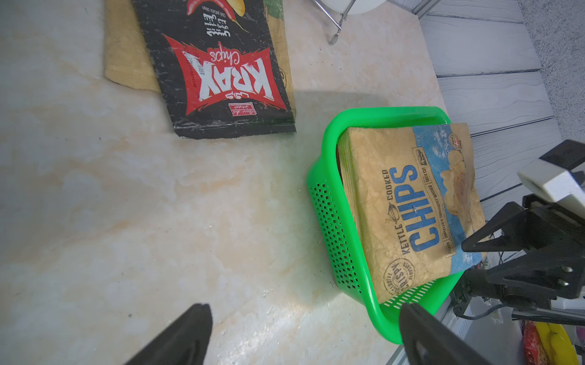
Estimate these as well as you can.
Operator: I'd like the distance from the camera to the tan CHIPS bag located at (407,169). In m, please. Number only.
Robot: 0.28
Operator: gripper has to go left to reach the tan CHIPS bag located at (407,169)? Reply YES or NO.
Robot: NO
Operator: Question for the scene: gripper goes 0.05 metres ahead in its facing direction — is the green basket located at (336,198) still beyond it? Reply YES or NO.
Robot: YES
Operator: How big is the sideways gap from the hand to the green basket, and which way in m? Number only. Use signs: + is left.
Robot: -0.04
